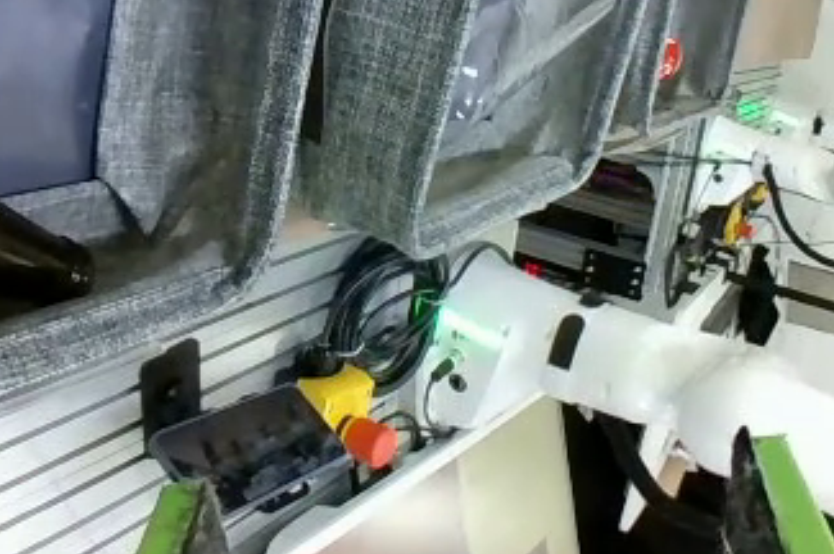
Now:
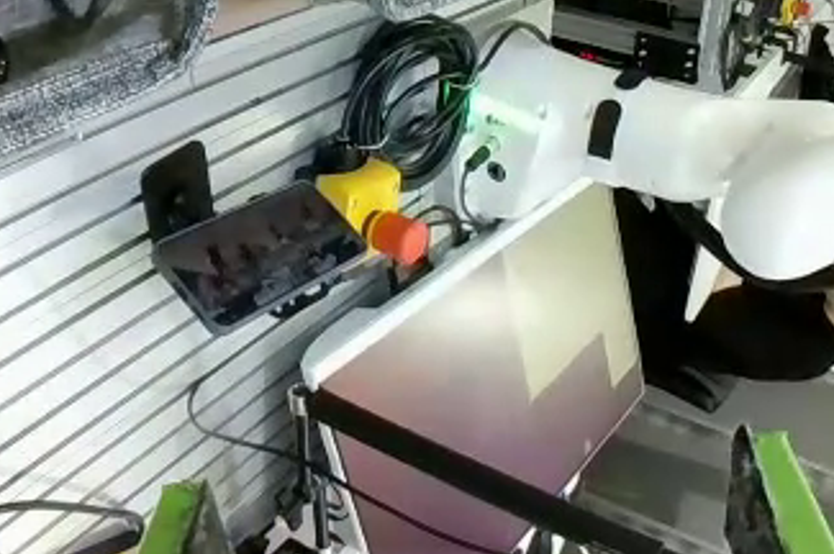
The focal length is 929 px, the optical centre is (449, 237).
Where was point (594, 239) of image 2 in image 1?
[543, 450]
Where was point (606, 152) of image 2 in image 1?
[566, 363]
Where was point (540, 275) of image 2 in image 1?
[492, 481]
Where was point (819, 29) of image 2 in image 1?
[760, 249]
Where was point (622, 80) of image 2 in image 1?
[584, 300]
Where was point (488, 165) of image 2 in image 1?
[451, 377]
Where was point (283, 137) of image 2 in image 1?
[268, 340]
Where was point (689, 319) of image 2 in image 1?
[623, 528]
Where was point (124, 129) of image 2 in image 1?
hidden
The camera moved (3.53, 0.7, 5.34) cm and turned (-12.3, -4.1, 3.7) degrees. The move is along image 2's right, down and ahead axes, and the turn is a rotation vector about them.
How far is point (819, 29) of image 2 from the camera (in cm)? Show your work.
Match in image 1: (760, 249)
Lens distortion: too large to triangulate
Estimated depth ~ 234.4 cm
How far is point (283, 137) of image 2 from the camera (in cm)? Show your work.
Match in image 1: (268, 340)
Lens distortion: small
With the camera's turn undone = (268, 340) rotated by (12.3, 4.1, -3.7) degrees = (337, 149)
Shift in x = 337 - 283 = 54 px
Pixels from centre = 337 - 449 = -112 px
Depth = (focal length * move right - pixels from centre * move ahead) / shift = (929 * 3.53 - (-112) * 5.34) / 54 = (3279.37 - (-598.08)) / 54 = 3877.45 / 54 = 71.8 cm
